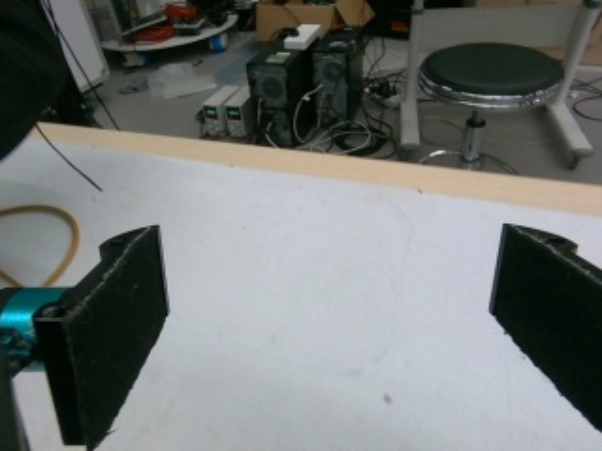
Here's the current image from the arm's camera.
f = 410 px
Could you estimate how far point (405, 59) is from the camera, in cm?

227.7 centimetres.

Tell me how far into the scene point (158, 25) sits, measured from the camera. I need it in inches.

103.3 inches.

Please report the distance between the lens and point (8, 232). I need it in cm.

38.8 centimetres.

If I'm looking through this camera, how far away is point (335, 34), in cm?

174.0 centimetres.

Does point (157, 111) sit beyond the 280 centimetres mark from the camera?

No.

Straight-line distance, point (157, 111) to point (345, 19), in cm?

120.5 centimetres.

